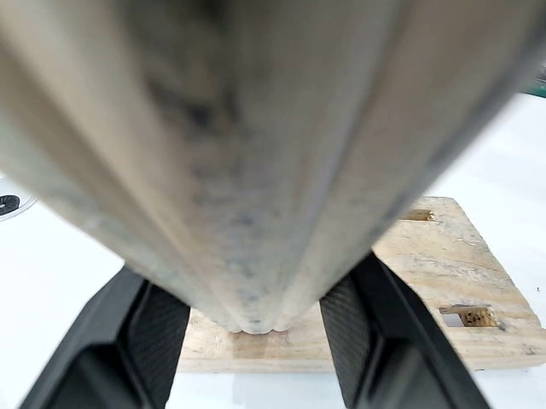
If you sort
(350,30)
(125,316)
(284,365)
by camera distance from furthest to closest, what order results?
(284,365) > (125,316) > (350,30)

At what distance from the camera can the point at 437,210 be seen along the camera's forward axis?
0.16 meters

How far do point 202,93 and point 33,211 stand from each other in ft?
0.87

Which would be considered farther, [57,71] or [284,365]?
[284,365]

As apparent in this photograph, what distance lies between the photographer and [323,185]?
0.04 m

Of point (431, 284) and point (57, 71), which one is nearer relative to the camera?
point (57, 71)

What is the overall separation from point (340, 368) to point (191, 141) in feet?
0.23

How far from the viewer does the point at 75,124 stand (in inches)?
1.26

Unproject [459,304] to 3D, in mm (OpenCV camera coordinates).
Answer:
(84, 40, 117)

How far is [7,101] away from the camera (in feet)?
0.10

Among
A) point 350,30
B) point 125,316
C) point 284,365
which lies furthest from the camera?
point 284,365

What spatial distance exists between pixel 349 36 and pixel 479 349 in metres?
0.14

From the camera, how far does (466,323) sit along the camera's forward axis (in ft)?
0.39

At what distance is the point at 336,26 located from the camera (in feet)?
0.08

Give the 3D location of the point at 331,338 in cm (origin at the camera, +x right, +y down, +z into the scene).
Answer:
(1.7, 3.6, 7.6)

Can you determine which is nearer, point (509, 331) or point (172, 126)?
point (172, 126)

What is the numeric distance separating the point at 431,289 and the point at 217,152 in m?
0.13

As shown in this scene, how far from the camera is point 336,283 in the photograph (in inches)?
2.77

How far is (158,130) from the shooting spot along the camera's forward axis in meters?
0.03

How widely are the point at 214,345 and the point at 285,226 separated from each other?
0.259 feet

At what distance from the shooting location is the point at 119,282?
6.2cm

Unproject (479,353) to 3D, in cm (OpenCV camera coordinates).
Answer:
(8.6, 5.7, 10.7)
